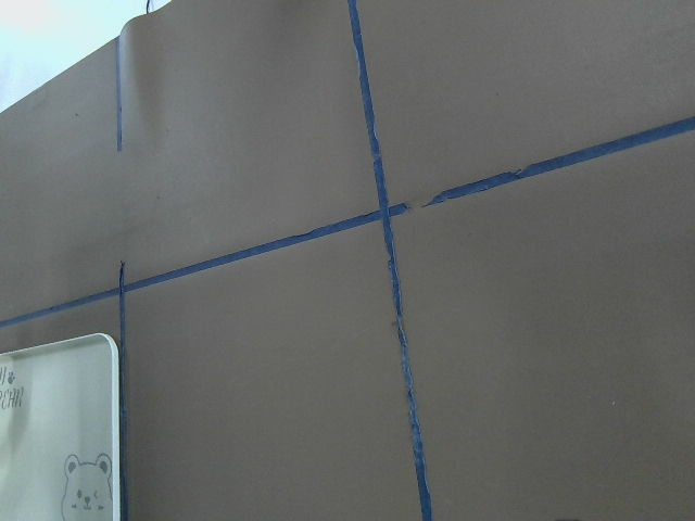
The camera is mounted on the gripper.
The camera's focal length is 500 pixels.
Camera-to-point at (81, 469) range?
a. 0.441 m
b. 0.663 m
b
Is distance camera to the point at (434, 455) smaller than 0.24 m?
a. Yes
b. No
b
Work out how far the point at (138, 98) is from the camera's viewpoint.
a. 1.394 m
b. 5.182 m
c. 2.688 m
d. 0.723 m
d
